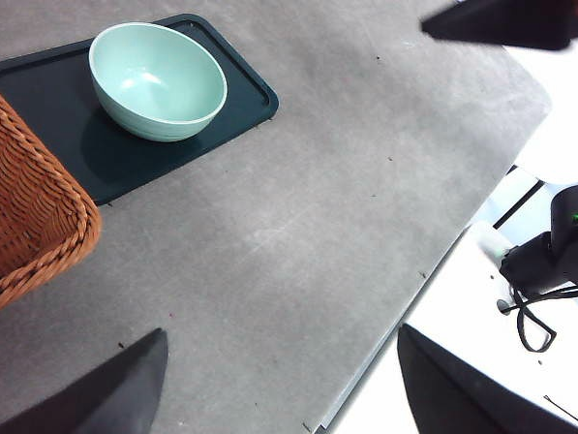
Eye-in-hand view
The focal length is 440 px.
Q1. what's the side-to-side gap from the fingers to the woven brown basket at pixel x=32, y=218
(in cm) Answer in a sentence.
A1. Measured left/right from the fingertips, the woven brown basket at pixel x=32, y=218 sits 18.6 centimetres to the left.

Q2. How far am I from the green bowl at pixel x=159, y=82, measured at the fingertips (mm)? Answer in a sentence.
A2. The distance separating the green bowl at pixel x=159, y=82 from the fingertips is 407 millimetres.

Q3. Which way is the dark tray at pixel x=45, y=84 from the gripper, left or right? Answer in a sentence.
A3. In the photo, the dark tray at pixel x=45, y=84 is found to the left of the gripper.

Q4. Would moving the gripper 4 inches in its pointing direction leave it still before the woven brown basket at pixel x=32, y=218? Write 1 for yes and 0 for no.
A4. 1

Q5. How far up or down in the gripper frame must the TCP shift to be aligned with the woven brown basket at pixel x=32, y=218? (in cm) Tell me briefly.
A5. You'd move 3.3 centimetres down.

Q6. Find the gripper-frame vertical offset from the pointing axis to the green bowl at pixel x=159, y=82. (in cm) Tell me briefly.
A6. You'd move 5.7 centimetres up.

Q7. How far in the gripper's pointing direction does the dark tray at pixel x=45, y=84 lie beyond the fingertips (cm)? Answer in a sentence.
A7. Measured along the approach axis, the fingertips are short of the dark tray at pixel x=45, y=84 by 32.7 centimetres.

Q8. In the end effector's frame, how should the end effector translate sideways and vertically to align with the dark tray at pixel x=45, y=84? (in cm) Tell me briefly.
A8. It's 22.2 centimetres to the left and 5.7 centimetres up.

